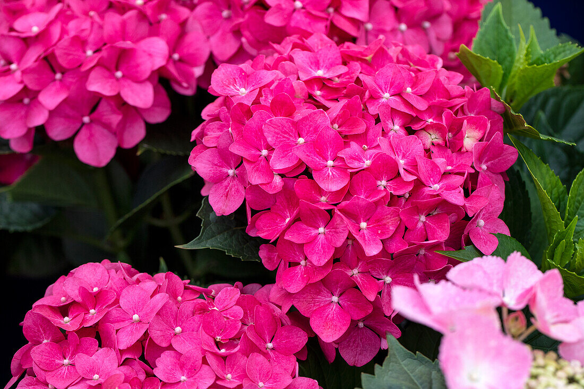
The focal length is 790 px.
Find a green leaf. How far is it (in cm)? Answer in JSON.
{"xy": [544, 191], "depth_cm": 37.8}
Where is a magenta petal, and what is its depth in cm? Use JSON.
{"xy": [94, 145], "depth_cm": 45.0}
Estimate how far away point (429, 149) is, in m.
0.38
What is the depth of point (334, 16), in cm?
45.0
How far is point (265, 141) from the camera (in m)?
0.37
